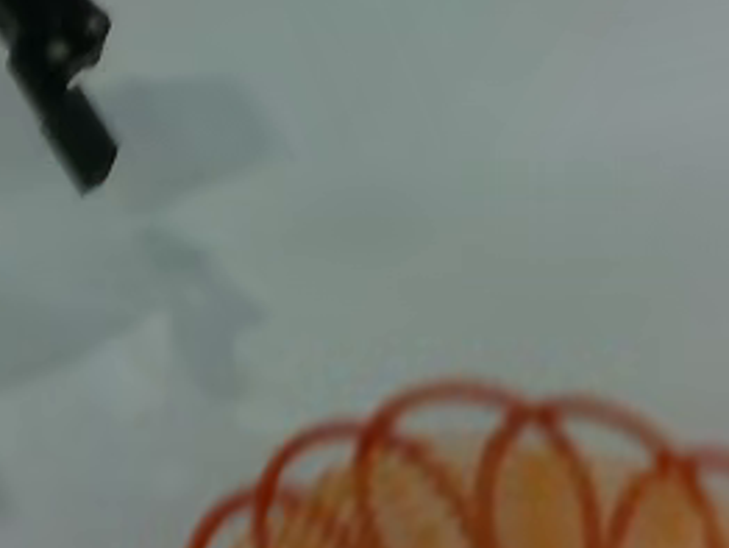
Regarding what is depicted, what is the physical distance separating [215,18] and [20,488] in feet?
0.660

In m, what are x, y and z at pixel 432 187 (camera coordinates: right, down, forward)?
(0.019, -0.024, 0.475)

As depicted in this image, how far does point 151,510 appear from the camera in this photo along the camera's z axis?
389 millimetres

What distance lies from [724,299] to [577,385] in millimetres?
51

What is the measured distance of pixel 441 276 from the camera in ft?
1.465

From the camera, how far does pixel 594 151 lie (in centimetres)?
48.6

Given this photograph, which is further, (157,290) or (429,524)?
(157,290)

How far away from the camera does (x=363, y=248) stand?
0.455 m

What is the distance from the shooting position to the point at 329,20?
1.772ft

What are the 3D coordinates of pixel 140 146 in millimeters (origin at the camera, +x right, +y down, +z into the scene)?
(-66, -38, 494)

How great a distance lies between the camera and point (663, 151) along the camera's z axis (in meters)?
0.485

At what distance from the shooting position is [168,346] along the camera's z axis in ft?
1.410

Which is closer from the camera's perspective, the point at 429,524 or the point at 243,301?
the point at 429,524

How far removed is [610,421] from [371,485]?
3.83 inches

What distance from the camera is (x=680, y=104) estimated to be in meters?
0.501

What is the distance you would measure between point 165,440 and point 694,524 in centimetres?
14.2

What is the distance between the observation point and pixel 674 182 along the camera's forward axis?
1.557 feet

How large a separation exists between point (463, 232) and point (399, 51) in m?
0.089

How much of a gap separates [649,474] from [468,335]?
0.116 m

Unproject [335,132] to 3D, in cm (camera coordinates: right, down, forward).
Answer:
(-0.9, -4.2, 49.5)
